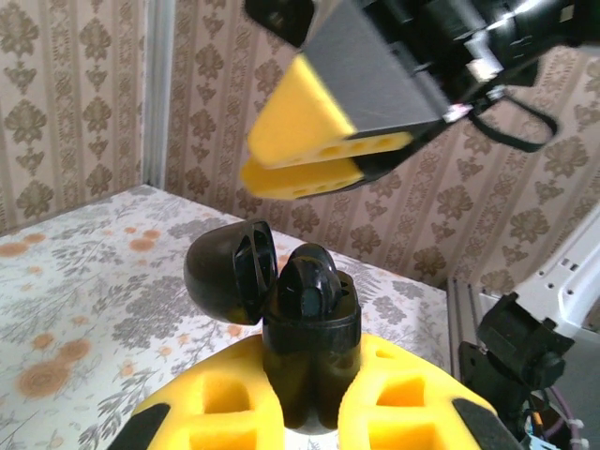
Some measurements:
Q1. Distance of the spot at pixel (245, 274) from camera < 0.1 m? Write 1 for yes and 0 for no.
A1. 1

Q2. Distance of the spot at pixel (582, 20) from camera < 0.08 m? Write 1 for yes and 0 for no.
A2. 0

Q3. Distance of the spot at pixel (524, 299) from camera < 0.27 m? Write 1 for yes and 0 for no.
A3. 0

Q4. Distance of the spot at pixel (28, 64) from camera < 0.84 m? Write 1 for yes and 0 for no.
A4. 1

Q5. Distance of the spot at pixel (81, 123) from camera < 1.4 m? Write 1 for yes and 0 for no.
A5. 1

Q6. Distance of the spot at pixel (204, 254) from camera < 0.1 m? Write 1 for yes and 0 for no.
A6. 1

